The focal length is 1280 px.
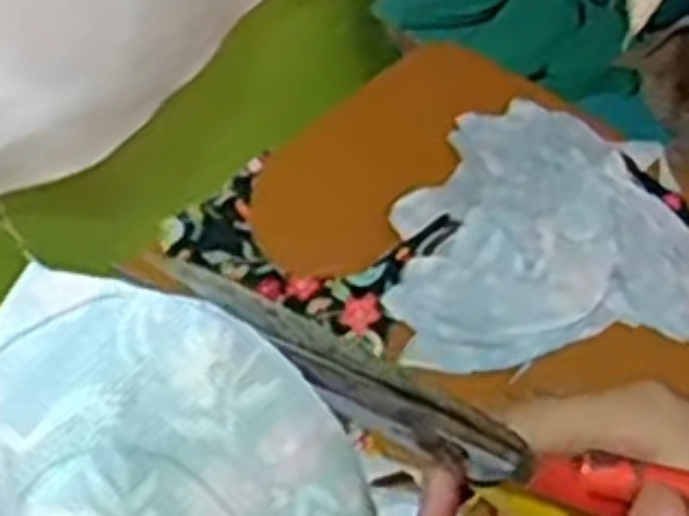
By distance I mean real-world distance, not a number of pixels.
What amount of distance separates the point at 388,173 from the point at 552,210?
18.2 cm

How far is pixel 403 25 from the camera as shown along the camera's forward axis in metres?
1.024

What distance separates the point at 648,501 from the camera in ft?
0.912

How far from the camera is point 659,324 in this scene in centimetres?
71.8

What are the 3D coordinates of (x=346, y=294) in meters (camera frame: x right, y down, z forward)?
(0.003, 0.021, 0.760)

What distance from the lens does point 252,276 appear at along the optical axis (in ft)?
2.555

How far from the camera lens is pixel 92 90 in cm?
92.6

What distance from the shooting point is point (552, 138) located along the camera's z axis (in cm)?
79.2

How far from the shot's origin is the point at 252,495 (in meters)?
0.297

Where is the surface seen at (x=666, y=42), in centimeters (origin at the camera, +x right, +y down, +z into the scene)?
(23.3, -15.7, 90.6)

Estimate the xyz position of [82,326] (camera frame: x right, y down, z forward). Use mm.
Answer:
(-55, 15, 294)

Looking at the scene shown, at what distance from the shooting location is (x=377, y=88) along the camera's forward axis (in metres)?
0.886

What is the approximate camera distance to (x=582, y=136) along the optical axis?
787 mm

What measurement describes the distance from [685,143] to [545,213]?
19.7 centimetres

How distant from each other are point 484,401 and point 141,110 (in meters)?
0.379
